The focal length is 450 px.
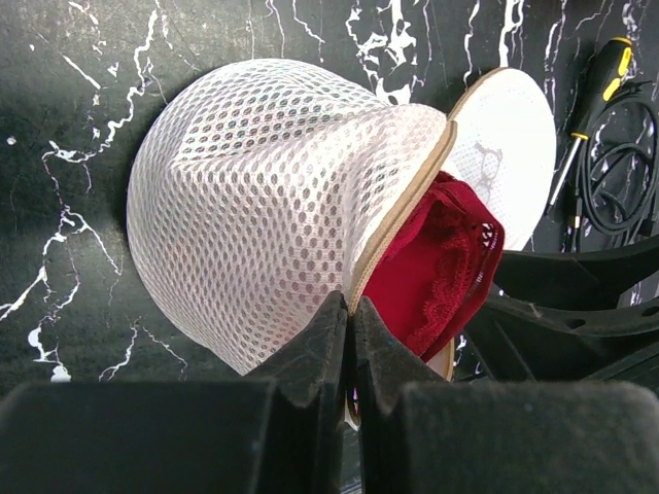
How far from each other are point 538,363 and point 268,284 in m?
0.156

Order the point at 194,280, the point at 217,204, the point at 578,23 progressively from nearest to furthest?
the point at 217,204 → the point at 194,280 → the point at 578,23

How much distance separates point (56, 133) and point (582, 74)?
0.389 metres

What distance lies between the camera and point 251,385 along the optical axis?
36 mm

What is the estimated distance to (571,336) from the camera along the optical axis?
0.680 ft

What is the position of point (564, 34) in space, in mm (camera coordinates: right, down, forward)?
(188, -170, 343)

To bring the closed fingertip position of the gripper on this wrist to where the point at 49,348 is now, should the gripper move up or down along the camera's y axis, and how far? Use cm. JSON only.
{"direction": "down", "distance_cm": 3.1}

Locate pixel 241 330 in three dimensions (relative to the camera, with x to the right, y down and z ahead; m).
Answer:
(-0.035, 0.034, 0.181)

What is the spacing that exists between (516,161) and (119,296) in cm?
29.1

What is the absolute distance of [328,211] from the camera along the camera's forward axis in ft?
0.474

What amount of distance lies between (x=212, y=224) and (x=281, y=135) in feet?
0.143

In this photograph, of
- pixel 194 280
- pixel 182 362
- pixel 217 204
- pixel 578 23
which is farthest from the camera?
pixel 578 23

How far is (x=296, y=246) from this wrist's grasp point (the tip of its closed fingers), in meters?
0.027

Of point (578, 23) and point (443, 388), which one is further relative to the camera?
point (578, 23)

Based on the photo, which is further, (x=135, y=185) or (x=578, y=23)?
(x=578, y=23)

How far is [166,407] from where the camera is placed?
0.033 meters

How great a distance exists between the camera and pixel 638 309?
194mm

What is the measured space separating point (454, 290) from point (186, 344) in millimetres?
157

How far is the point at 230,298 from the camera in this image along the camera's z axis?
17.9cm

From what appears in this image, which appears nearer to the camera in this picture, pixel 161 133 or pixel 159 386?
pixel 159 386

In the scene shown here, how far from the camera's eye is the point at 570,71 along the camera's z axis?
1.184 feet

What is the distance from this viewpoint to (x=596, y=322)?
7.99 inches

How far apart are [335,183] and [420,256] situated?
7.0 centimetres

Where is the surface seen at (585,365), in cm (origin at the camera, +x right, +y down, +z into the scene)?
(12.6, 5.9, 21.0)

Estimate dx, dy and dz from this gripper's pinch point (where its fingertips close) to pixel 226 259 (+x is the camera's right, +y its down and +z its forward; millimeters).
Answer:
(-47, -14, 26)

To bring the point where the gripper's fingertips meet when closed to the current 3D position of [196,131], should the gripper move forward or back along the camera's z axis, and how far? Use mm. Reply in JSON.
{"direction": "forward", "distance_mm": 42}

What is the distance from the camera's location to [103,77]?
0.203 meters
